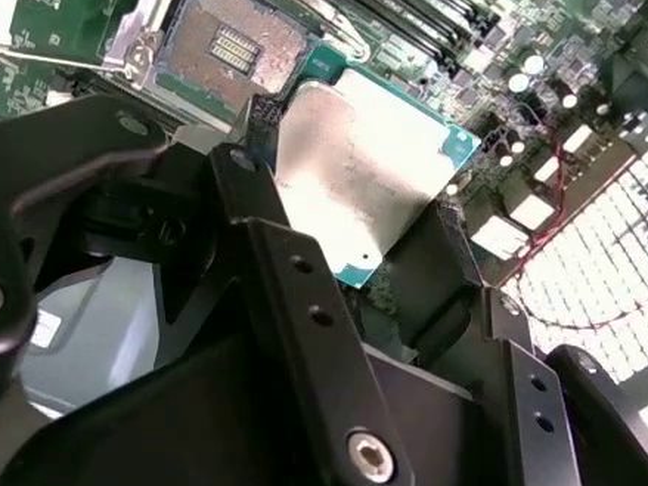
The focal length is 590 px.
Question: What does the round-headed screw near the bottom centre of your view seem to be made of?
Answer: Shiny metal

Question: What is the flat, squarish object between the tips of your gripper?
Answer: A computer processor (CPU)

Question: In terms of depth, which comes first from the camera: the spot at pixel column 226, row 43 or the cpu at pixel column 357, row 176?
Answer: The cpu is nearer the lens.

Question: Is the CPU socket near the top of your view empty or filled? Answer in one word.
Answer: Empty

